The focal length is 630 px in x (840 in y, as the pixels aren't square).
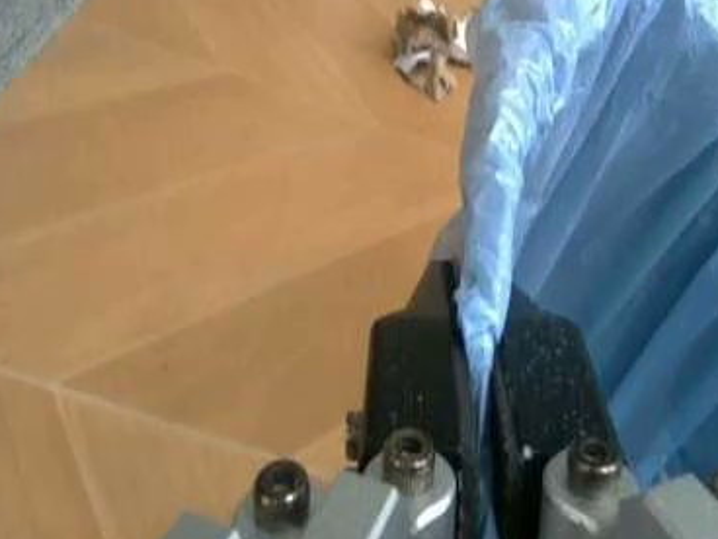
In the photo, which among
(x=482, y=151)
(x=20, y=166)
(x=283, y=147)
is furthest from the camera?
(x=283, y=147)

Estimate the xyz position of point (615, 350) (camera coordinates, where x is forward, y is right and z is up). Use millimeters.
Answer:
(209, 88, -21)

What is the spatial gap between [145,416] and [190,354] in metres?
0.058

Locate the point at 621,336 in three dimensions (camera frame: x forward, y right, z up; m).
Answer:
(0.204, 0.089, -0.017)

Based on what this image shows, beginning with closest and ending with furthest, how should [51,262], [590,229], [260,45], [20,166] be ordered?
[590,229] < [51,262] < [20,166] < [260,45]

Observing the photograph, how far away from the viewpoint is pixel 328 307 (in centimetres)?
61.5

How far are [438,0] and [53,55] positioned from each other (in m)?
0.555

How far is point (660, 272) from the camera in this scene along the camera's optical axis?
19.3cm

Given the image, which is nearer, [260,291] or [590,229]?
[590,229]

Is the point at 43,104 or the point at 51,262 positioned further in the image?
the point at 43,104

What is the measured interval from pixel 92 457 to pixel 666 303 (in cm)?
43.6

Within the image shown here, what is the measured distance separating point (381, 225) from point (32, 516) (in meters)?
0.384

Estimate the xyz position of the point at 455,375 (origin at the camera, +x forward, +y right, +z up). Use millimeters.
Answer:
(103, 16, -13)

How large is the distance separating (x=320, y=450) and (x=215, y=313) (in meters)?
0.144

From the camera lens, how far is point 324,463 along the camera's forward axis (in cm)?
51.7

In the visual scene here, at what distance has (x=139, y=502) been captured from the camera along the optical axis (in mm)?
482

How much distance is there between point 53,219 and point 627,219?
57.3cm

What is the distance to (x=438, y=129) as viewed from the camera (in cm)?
80.6

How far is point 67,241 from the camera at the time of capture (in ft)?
2.003

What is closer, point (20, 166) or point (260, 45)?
point (20, 166)

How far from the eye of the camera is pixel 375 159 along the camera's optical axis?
2.476 feet

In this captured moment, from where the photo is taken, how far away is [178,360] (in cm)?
55.7

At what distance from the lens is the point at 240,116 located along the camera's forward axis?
0.757 metres
